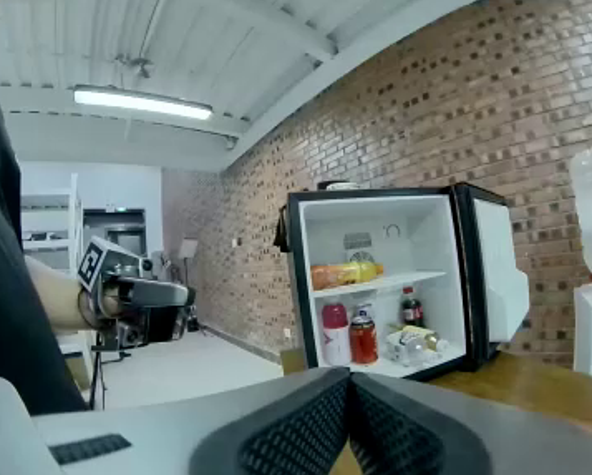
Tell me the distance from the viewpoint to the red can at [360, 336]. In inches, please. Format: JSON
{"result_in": 23.0}
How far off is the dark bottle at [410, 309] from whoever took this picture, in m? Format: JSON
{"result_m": 0.678}
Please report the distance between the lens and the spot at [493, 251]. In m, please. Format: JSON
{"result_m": 0.537}
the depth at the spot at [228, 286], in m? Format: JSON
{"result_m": 3.702}
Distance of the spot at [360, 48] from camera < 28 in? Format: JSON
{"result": false}
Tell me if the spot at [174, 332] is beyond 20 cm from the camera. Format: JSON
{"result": true}
